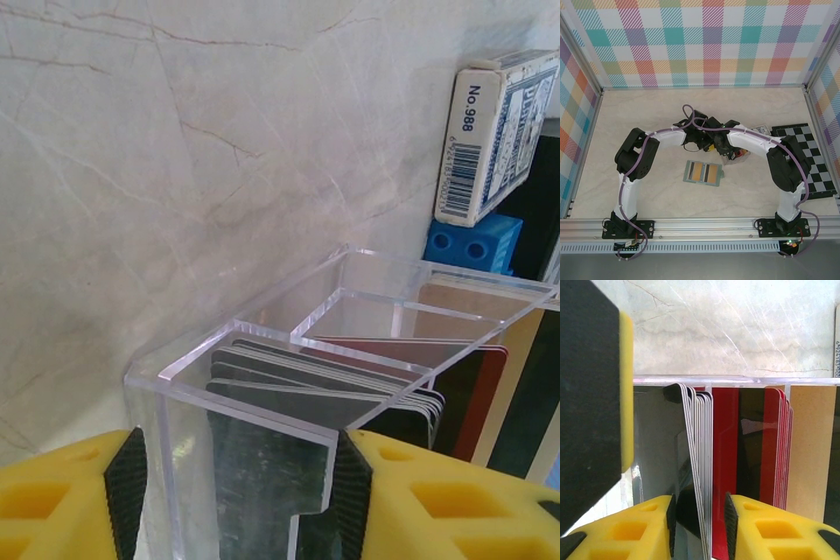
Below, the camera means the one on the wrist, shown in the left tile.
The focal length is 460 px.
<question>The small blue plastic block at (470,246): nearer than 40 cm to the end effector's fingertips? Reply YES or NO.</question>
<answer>YES</answer>
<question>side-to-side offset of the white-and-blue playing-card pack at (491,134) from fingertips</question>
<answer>About 10.6 cm right, I think.</answer>
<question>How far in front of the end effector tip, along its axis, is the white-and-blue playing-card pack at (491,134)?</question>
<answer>The white-and-blue playing-card pack at (491,134): 12.7 cm.</answer>
